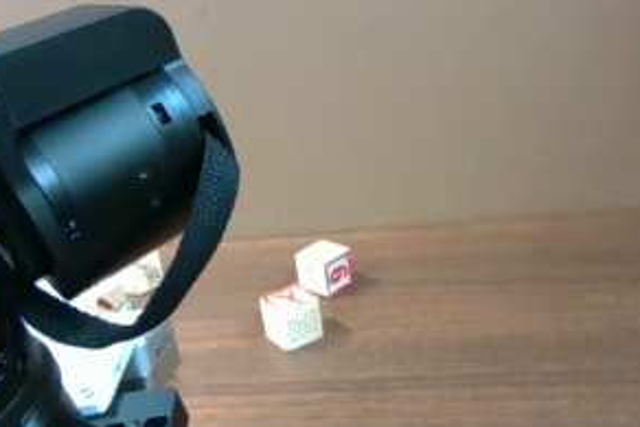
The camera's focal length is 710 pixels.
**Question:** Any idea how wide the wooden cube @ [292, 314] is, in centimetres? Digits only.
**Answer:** 4.0

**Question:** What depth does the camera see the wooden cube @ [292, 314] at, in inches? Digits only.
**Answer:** 18.3

